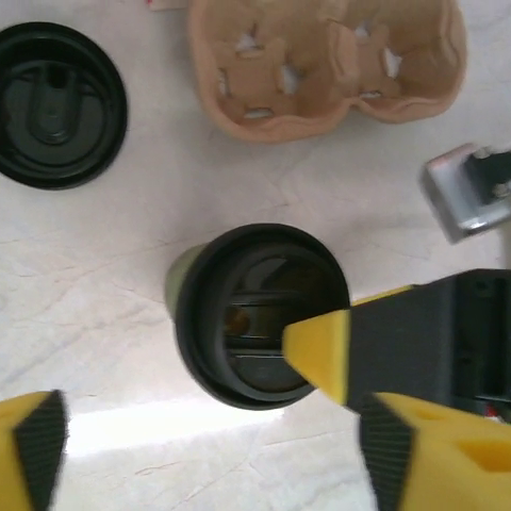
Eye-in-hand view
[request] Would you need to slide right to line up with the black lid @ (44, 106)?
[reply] Nope
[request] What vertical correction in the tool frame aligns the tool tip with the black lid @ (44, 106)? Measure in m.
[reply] Up by 0.044 m
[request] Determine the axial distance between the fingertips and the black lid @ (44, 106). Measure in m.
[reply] 0.191 m
